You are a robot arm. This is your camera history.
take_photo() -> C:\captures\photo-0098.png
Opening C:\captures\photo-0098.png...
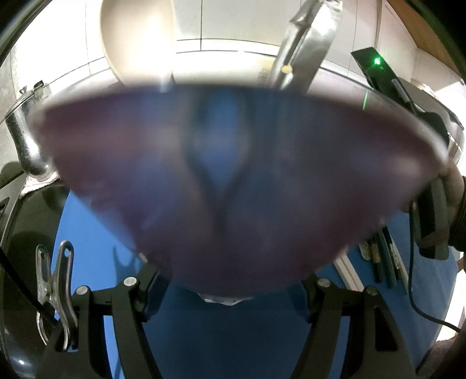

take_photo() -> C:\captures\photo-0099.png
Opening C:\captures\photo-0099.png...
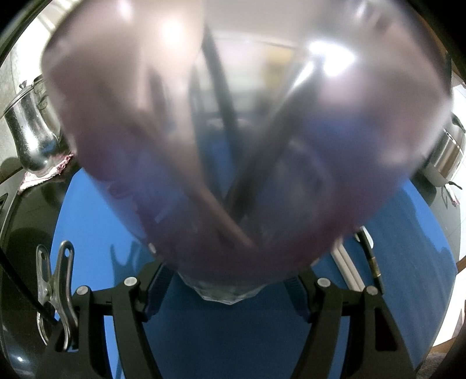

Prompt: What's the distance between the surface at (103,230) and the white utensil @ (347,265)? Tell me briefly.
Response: Best guess: 0.218 m.

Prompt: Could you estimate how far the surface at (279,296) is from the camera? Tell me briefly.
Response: Depth: 0.110 m.

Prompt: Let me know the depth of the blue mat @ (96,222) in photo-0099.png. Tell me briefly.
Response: Its depth is about 0.138 m.

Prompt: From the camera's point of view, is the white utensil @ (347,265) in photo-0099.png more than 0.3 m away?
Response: no

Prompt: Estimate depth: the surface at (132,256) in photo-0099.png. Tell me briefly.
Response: About 0.123 m.

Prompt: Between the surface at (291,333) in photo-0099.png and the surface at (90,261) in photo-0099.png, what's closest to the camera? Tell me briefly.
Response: the surface at (291,333) in photo-0099.png

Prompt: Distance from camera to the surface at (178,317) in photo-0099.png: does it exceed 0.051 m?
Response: yes

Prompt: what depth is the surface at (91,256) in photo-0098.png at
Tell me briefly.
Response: 0.120 m, roughly.

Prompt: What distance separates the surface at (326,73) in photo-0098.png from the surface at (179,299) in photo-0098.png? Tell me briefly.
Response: ~0.516 m

